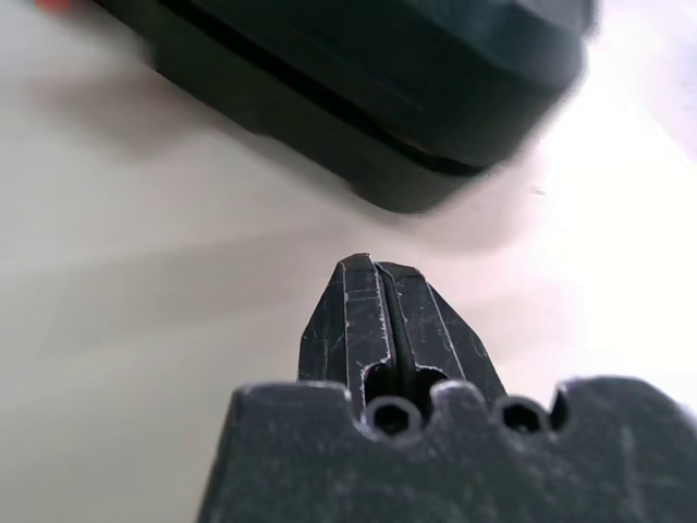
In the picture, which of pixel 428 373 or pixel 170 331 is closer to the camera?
pixel 428 373

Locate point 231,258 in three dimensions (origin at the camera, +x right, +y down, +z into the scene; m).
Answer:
(-0.030, 0.000, 0.117)

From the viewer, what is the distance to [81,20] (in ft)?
0.438

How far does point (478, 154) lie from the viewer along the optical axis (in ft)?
0.391

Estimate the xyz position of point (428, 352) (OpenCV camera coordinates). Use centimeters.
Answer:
(1.3, 1.4, 6.5)

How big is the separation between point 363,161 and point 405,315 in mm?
73

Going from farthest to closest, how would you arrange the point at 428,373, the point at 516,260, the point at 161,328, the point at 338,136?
the point at 516,260 → the point at 338,136 → the point at 161,328 → the point at 428,373

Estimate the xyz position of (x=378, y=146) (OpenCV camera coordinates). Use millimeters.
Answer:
(10, -33, 125)

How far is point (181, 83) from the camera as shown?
134 millimetres

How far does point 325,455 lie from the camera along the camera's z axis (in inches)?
1.70

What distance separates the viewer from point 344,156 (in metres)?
0.134

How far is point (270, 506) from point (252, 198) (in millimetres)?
101

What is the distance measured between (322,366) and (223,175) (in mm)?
83

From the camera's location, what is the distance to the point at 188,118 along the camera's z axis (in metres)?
0.133

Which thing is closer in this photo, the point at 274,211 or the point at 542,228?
the point at 274,211

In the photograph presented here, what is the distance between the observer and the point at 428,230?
0.492ft

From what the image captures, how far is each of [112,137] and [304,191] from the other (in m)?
0.057

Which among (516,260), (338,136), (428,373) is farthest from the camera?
(516,260)

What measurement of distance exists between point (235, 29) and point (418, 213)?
0.081 meters

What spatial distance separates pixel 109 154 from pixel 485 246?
125 millimetres

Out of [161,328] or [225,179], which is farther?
[225,179]

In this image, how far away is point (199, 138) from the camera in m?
0.131

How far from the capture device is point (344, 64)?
0.337ft
